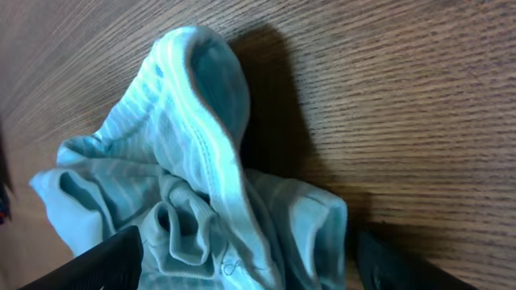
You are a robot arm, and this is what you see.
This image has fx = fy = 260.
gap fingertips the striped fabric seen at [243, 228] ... 1 cm
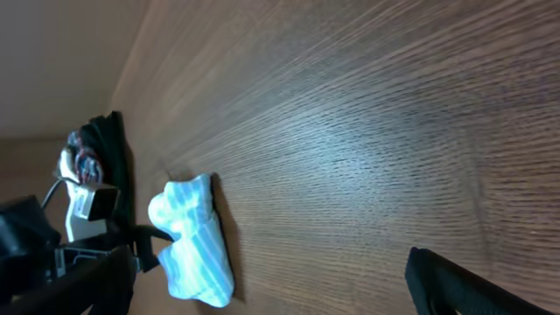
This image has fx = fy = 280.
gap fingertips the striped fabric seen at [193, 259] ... 21 cm
